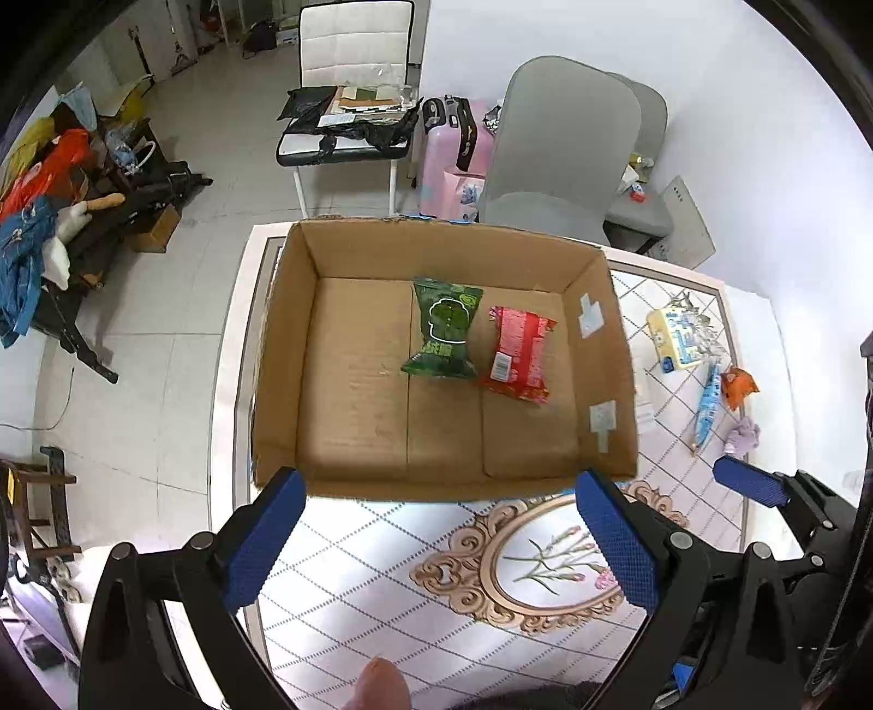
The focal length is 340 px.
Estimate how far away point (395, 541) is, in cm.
33.0
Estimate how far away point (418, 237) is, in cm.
32.4
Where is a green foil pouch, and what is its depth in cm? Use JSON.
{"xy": [447, 306], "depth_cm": 35.8}
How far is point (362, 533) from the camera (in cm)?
32.7
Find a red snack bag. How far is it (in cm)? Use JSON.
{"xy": [513, 376], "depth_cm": 35.5}
